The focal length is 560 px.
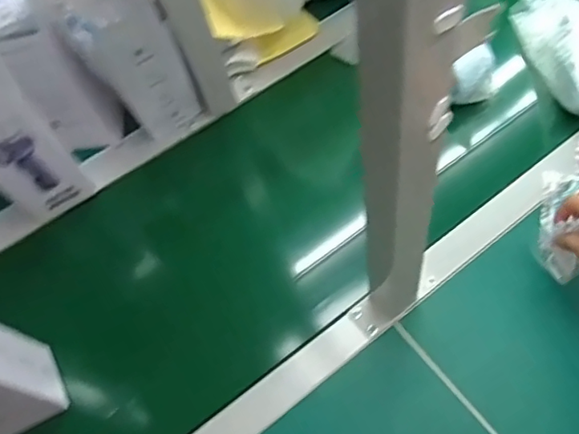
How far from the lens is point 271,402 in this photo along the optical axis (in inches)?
31.12

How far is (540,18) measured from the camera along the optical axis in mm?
757

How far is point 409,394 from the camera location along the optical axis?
0.591 metres

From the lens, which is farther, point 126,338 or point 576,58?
point 126,338

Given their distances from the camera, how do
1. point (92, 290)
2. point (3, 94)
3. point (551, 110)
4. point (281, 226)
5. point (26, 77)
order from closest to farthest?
point (3, 94)
point (26, 77)
point (551, 110)
point (92, 290)
point (281, 226)

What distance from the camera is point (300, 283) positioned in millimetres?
1036

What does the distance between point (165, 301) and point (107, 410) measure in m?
0.169

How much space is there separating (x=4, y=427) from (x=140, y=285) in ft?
1.000

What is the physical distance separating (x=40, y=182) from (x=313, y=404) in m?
0.369

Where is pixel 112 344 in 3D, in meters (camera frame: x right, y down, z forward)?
(-0.240, 0.183, 0.828)

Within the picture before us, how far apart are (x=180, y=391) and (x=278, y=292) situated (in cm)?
22.5

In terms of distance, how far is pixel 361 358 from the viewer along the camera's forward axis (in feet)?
1.964

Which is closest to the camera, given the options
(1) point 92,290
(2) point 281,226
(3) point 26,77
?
(3) point 26,77

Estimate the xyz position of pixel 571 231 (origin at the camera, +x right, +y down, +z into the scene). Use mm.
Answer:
(279, 14, 522)

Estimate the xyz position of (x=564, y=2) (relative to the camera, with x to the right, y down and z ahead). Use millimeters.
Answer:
(365, -284, 733)

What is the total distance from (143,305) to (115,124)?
26.4cm

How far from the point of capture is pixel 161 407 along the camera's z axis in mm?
867

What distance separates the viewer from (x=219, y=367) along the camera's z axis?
0.919m

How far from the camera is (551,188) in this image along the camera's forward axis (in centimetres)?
62.3

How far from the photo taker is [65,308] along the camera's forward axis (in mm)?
784

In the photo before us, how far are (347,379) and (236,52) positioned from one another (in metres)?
0.426

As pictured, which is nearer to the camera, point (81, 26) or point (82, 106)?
point (81, 26)

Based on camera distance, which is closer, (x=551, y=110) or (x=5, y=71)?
(x=5, y=71)
